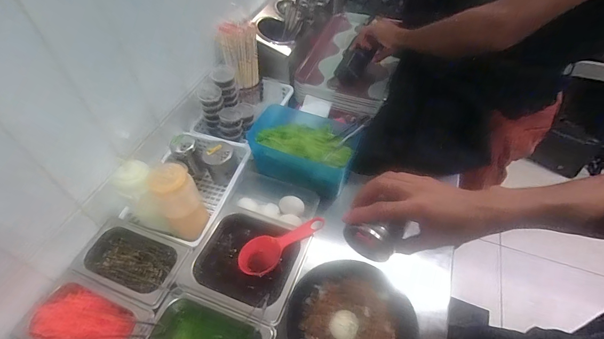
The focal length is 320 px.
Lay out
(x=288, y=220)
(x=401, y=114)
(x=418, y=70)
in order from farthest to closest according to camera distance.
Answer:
(x=401, y=114)
(x=418, y=70)
(x=288, y=220)

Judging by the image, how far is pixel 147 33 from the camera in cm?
56.9

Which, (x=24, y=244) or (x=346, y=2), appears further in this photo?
(x=346, y=2)

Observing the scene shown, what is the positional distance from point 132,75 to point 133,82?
0.012 m

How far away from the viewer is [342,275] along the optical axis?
1.680ft

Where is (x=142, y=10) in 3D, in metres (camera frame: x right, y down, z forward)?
(-0.270, -0.270, 0.546)

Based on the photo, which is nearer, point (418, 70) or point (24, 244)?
point (24, 244)

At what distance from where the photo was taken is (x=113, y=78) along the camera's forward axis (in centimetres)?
53.1

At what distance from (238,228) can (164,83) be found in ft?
1.050

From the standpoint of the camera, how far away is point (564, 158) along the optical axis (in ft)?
5.955

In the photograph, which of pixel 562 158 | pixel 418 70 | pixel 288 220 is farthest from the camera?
pixel 562 158

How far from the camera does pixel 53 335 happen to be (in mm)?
464

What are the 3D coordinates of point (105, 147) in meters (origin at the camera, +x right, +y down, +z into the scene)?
(-0.324, -0.036, 0.532)

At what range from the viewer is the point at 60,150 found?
1.545 feet

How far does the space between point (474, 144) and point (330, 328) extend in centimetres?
61.0

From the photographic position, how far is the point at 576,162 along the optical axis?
5.949 feet

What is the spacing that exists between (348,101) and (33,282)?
0.681 m

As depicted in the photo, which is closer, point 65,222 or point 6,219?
point 6,219

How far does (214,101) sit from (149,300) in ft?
1.304

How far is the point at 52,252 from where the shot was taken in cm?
49.0

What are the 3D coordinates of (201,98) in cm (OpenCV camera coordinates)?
(-21.3, -15.0, 68.1)

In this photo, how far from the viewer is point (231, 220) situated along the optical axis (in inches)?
22.34

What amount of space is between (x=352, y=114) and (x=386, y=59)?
17.8 centimetres
